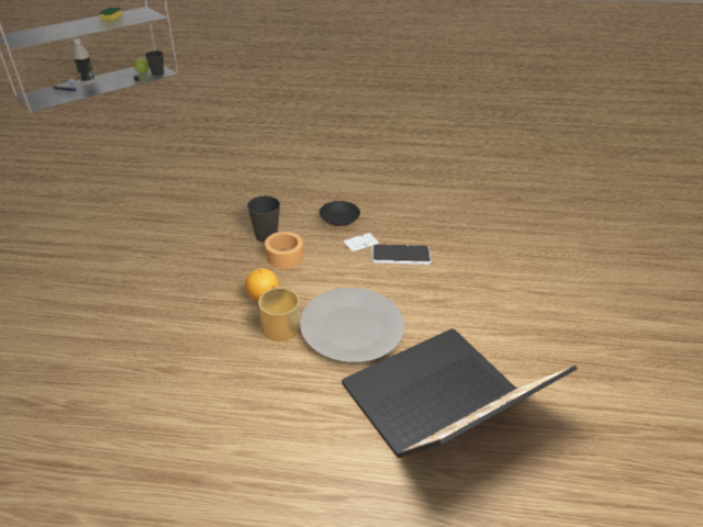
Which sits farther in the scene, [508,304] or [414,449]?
[508,304]

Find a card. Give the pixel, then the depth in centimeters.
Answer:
(360, 242), 156.8 centimeters

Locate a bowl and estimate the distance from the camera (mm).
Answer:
(339, 213), 1672 mm

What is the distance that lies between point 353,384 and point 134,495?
46.6 centimetres

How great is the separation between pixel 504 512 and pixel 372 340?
44.5cm

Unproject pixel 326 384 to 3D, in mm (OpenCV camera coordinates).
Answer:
(-53, 258, 1175)

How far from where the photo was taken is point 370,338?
1.277 meters

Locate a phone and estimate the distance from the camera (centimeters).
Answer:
[401,254], 151.9 centimeters

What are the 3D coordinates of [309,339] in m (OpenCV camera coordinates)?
(-0.096, 0.173, 1.247)

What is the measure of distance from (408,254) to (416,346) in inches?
13.38

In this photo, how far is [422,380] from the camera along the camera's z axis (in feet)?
3.864

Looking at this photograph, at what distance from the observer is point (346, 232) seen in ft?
5.266

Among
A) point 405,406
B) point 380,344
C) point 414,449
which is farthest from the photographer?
point 380,344

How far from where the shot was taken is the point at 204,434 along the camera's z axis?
1.069m

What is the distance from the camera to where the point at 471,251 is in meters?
1.548

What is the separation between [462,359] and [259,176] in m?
0.965

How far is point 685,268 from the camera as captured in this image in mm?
1518

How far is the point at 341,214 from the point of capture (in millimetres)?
1667

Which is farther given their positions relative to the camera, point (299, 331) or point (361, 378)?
point (299, 331)

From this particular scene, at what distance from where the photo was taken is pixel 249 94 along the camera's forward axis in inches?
93.34
